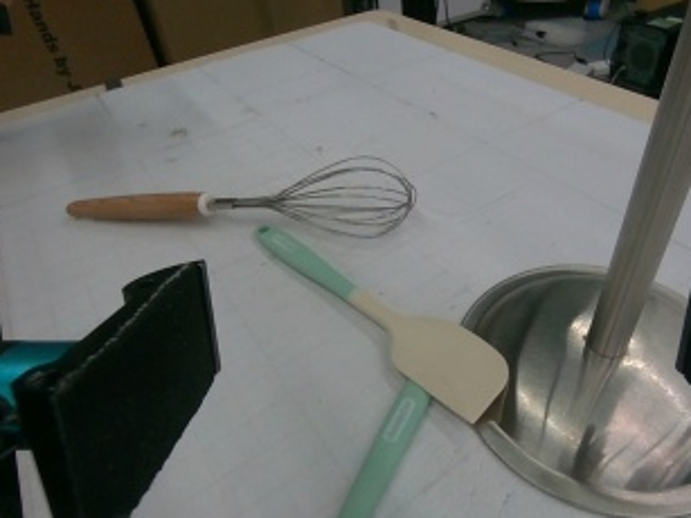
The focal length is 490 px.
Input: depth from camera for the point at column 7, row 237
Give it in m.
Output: 0.399
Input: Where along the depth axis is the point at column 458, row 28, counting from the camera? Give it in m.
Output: 2.411
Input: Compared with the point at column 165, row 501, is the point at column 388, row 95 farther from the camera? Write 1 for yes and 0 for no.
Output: 1
